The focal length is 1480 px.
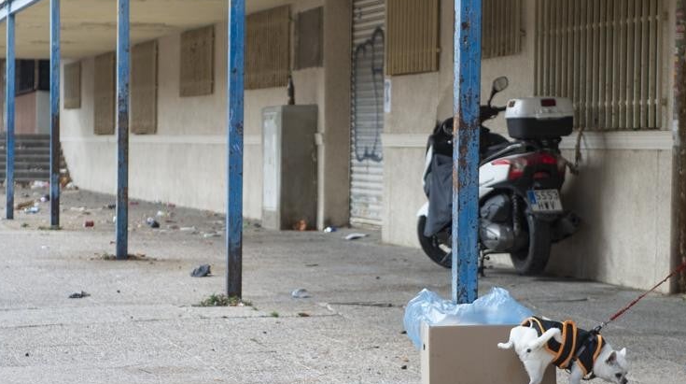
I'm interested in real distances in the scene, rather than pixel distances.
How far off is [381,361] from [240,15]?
3172mm

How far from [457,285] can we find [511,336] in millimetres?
378

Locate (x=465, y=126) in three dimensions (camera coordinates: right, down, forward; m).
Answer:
(0.54, -0.29, 6.56)

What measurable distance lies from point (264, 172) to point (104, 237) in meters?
2.93

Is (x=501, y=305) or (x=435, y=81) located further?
(x=435, y=81)

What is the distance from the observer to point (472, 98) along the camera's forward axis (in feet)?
21.5

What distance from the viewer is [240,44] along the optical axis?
9988 mm

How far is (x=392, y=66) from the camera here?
51.7 ft

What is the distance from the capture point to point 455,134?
6.61 meters

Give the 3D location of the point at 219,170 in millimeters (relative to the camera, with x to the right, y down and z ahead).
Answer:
(-1809, -314, 21723)

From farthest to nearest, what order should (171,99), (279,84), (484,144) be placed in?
1. (171,99)
2. (279,84)
3. (484,144)

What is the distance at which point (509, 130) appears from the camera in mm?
11720

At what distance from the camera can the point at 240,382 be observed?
274 inches

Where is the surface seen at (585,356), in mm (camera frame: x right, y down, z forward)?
(1010, 684, 6262)

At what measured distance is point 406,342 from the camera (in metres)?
8.26

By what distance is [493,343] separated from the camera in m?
6.40

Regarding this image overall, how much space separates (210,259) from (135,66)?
13982 millimetres

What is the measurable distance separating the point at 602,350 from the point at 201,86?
16.7 m

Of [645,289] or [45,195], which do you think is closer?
[645,289]

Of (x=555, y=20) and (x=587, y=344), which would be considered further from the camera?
(x=555, y=20)

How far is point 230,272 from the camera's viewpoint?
994 centimetres

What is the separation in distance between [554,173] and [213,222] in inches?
342

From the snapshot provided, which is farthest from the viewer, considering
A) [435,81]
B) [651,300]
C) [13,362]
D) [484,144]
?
[435,81]
